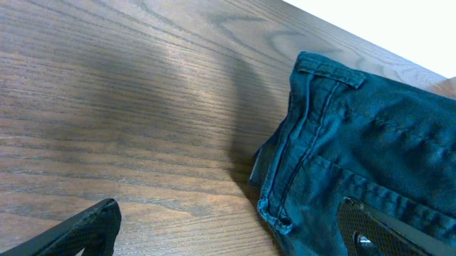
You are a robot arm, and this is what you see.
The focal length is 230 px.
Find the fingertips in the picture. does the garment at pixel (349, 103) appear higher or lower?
higher

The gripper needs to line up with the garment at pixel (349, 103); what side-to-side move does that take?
10 cm right

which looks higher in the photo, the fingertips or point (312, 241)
the fingertips

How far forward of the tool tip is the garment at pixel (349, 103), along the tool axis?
12 cm

